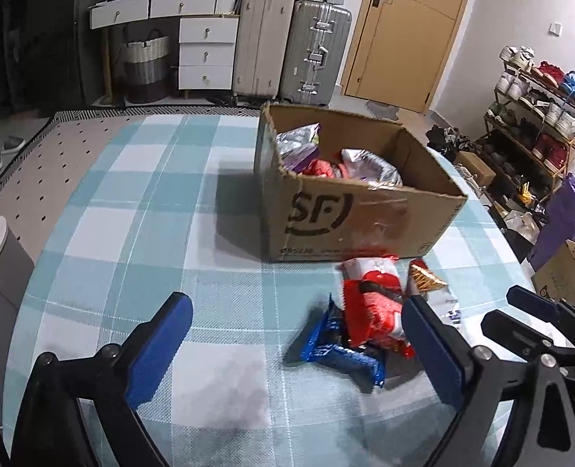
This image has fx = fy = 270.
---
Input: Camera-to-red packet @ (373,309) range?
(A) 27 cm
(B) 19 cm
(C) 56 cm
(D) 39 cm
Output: (B)
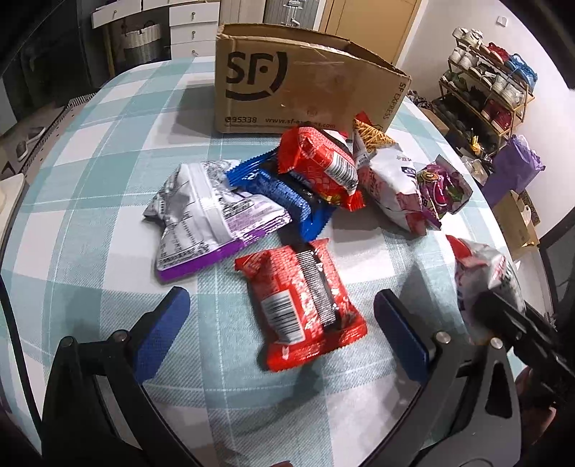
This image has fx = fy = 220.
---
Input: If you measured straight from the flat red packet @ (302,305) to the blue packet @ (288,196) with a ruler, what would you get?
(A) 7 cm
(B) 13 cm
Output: (A)
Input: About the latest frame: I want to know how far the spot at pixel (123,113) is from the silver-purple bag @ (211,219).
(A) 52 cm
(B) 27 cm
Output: (B)
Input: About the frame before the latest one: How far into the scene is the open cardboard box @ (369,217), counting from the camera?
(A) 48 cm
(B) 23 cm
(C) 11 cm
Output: (B)
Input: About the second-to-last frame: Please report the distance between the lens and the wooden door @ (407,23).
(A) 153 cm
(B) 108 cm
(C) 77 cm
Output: (A)
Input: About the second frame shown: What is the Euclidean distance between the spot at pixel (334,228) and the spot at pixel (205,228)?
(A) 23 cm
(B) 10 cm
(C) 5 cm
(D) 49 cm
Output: (B)
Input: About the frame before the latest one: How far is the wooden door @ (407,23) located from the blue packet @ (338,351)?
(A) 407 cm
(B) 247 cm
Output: (B)
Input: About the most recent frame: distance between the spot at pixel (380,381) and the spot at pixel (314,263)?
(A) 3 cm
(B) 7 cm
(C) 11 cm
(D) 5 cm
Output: (C)
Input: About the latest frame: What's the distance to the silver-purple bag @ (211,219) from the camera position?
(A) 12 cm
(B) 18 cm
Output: (A)
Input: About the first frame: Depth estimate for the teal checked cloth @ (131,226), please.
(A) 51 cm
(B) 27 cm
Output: (B)
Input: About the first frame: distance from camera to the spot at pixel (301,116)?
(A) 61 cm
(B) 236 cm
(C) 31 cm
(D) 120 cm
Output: (C)
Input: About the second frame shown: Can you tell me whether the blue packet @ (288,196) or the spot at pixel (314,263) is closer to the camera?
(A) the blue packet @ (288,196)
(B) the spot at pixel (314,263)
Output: (B)
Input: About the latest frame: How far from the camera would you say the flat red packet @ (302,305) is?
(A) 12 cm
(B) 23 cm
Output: (A)
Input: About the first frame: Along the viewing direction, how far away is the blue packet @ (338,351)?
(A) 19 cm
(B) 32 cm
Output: (A)
